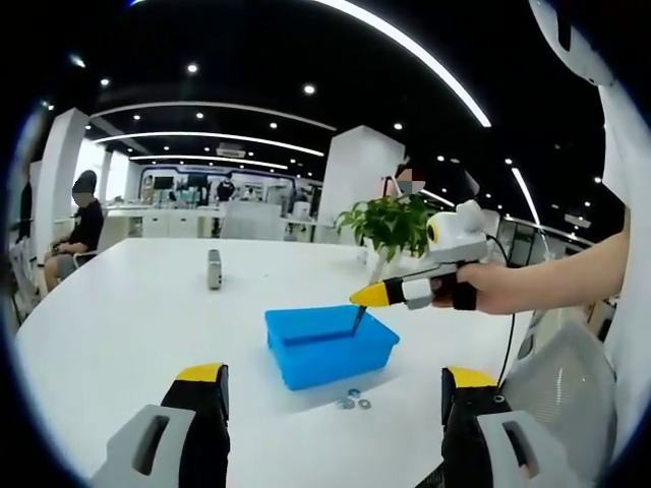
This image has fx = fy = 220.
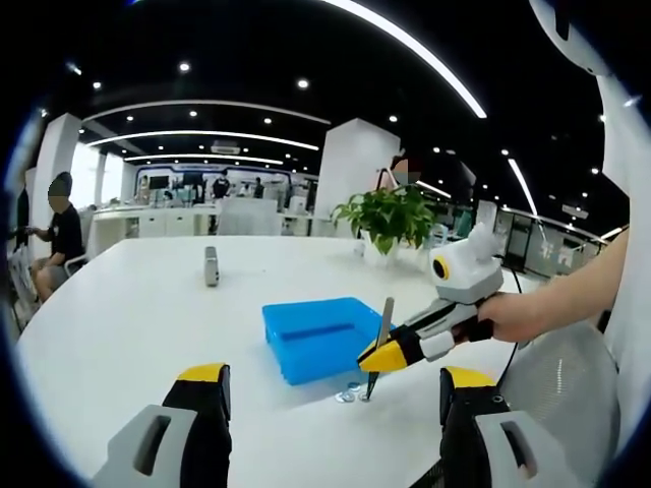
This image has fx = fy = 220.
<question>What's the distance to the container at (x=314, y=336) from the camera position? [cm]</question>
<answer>approximately 33.1 cm</answer>
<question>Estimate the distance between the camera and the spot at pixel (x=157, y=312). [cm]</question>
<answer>approximately 28.5 cm</answer>
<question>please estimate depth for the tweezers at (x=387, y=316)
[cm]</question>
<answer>approximately 21.4 cm</answer>
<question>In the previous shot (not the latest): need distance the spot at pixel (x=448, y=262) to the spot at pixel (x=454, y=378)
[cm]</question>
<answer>approximately 18.0 cm</answer>
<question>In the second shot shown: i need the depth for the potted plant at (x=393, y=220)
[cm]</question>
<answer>approximately 72.6 cm</answer>
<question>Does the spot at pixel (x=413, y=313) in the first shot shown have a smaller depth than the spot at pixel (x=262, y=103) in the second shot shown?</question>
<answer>yes</answer>
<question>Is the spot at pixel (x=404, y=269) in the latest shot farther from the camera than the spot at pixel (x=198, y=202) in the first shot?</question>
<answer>no</answer>
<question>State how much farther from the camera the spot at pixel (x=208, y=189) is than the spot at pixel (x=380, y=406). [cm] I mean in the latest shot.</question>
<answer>approximately 397.1 cm</answer>
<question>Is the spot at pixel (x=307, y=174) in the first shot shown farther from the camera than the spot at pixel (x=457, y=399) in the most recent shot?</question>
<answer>yes</answer>
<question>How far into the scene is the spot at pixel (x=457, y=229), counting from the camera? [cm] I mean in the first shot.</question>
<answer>approximately 22.6 cm</answer>
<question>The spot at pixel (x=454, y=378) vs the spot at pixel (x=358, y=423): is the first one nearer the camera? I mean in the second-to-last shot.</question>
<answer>yes</answer>
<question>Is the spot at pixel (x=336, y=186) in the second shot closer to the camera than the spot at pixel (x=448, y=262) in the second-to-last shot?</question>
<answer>no</answer>
